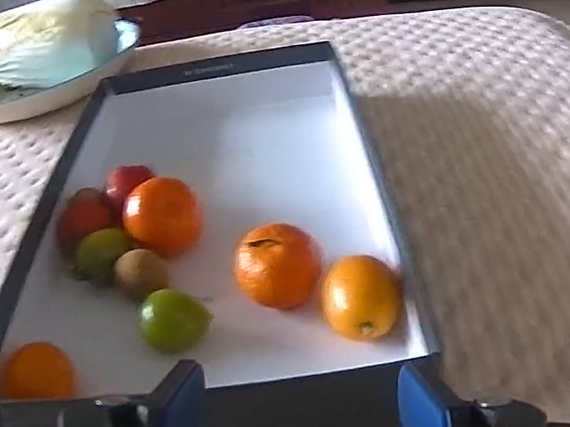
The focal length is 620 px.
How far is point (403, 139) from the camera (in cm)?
40.3
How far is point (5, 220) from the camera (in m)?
0.376
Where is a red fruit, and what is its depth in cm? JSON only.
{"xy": [84, 216], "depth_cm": 31.6}
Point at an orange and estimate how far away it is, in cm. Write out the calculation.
Location: (274, 269)
Endpoints: (263, 305), (290, 224)
Apparent span = √((290 - 263)² + (305 - 224)²) = 85 px
Real span ≈ 3.7 cm
Depth = focal length × real span / apparent span = 620 × 3.7 / 85 = 27.0 cm
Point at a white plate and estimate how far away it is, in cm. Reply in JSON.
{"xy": [19, 103], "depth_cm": 46.5}
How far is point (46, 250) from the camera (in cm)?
30.1
